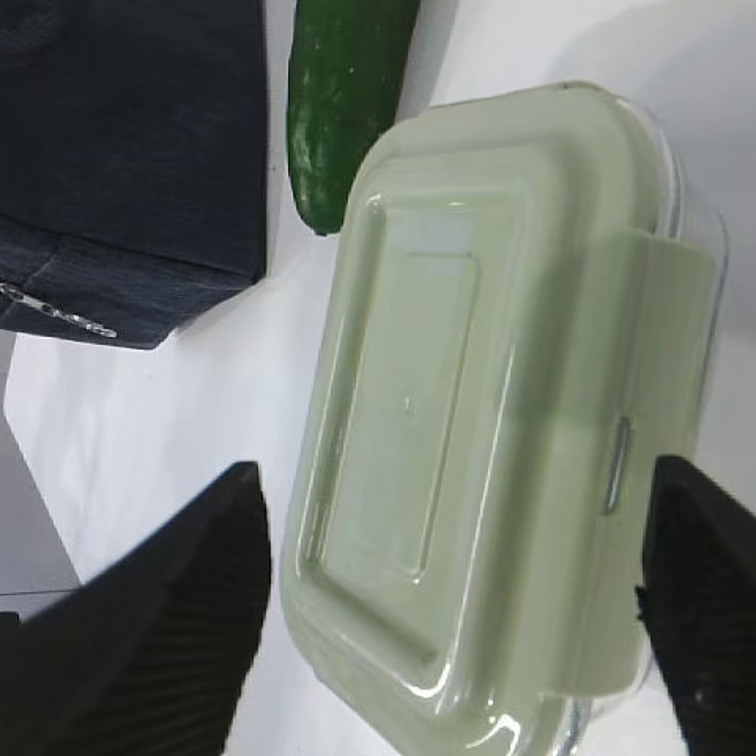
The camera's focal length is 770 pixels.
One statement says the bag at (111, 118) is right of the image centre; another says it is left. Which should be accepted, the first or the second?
the second
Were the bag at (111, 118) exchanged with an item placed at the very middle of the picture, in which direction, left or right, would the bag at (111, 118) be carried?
right
